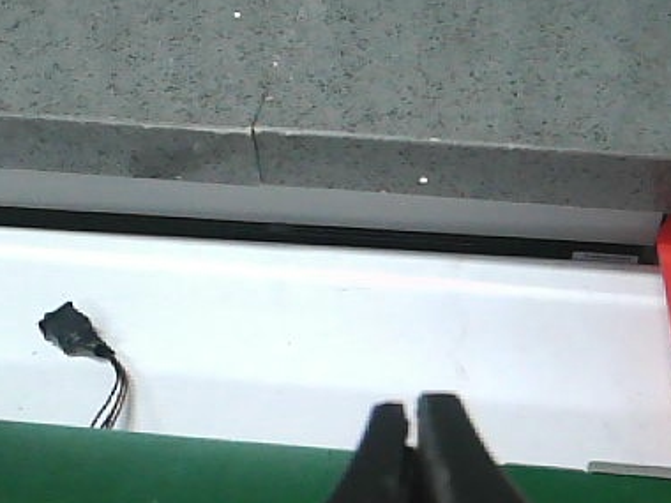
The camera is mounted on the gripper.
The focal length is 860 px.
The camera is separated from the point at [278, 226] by 21.1 inches.
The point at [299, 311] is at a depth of 19.4 inches.
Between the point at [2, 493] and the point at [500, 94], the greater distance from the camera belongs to the point at [500, 94].
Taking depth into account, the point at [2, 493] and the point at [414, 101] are 10.6 inches apart.
